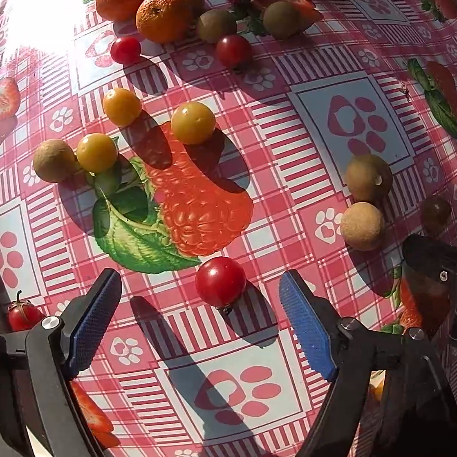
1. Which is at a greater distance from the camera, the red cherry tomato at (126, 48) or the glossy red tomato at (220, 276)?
the red cherry tomato
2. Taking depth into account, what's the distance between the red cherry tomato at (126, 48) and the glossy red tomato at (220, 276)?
about 14.3 cm
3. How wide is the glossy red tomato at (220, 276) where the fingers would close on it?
about 2.3 cm
